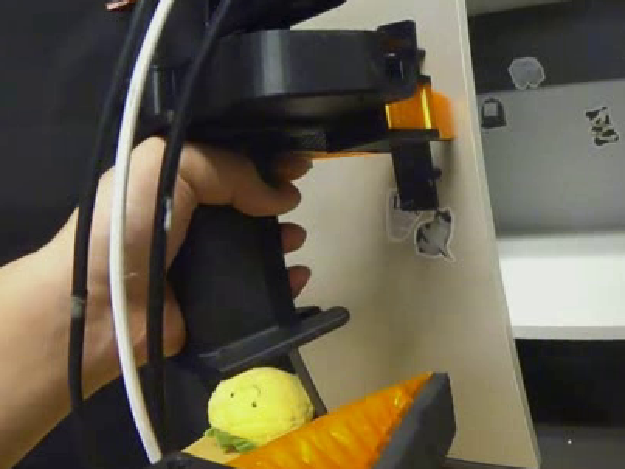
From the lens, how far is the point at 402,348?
439mm

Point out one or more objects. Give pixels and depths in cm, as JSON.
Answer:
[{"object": "yellow plush toy", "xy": [258, 406], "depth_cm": 75.7}]

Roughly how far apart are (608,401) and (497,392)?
0.20 m

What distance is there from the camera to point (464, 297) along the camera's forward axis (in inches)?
15.21

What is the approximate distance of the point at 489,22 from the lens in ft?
1.79

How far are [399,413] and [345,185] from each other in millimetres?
283

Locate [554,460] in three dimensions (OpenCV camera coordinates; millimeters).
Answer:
(219, 287, 443)

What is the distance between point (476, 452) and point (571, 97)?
18.89 inches

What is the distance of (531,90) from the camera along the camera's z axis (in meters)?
0.54

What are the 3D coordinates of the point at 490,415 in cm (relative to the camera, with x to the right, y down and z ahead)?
(14.7, 19.8, 42.3)

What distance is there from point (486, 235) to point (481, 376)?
0.505ft

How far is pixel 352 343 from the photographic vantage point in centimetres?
47.4

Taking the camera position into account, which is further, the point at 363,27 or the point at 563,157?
the point at 563,157

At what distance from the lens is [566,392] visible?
0.54m

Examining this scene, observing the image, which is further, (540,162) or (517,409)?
(540,162)

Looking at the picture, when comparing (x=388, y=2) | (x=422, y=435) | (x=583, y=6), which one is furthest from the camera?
(x=583, y=6)

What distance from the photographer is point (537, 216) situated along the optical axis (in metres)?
0.59

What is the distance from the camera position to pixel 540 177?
0.57m
